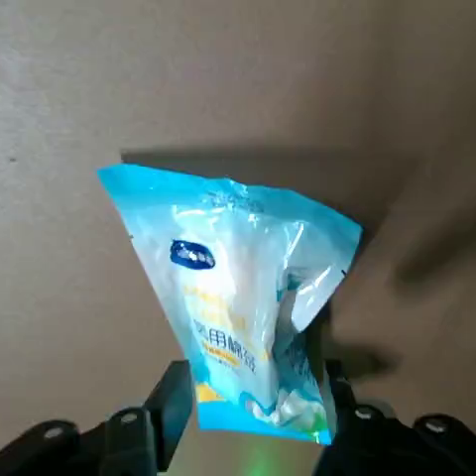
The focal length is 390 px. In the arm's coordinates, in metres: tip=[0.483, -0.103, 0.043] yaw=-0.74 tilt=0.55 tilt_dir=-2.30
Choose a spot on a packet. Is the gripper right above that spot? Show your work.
Packet: at (244, 298)
Where the gripper would land: (260, 350)
Offset right in the picture ~ -0.007 m
Offset up in the picture ~ 0.019 m
Picture right, in the arm's axes = (cos(yaw), sin(yaw)) = (cos(-0.74), sin(-0.74)) = (0.738, -0.674)
Picture up, in the arm's axes = (-sin(yaw), cos(yaw)) = (0.674, 0.738)
Move = offset right * picture right + offset up * picture up = -0.007 * (0.738, -0.674) + 0.019 * (0.674, 0.738) = (0.008, 0.019) m
Target = tip + move = (0.483, -0.103) + (0.008, 0.019) = (0.491, -0.084) m
Distance to move = sqrt(0.008**2 + 0.019**2) = 0.021 m
Lined up (within 0.02 m)? 0.021 >= 0.02, so no
